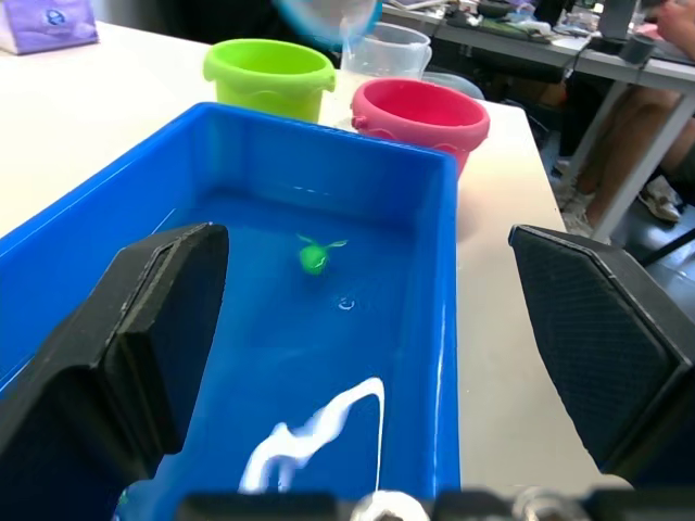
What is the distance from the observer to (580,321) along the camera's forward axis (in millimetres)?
72

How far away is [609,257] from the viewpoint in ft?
0.231

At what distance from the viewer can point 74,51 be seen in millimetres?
590

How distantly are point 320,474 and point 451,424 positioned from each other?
0.072m

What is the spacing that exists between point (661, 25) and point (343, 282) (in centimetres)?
124.9

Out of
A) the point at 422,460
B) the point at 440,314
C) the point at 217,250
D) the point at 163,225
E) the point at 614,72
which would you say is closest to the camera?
the point at 217,250

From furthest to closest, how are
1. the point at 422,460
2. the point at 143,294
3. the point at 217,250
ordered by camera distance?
the point at 422,460
the point at 217,250
the point at 143,294

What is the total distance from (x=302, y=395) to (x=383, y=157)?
174 millimetres

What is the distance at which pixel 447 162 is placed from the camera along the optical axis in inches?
11.41

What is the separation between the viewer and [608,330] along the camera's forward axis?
0.065m

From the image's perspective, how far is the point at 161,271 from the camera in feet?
0.216

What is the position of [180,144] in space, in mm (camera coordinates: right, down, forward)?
(-108, -77, 280)

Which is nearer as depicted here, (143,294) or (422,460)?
(143,294)

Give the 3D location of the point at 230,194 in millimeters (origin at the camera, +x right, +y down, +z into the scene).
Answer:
(-89, -52, 335)

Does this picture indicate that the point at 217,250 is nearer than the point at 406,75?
Yes

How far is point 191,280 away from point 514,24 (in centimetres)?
125.2

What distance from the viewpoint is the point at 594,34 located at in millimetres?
1126

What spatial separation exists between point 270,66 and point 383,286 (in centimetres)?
27.2

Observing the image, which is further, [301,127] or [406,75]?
[406,75]

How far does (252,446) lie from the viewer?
7.55 inches

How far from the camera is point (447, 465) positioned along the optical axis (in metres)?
0.134

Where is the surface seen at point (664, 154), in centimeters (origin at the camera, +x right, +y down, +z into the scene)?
(88.1, -29.5, 115.0)
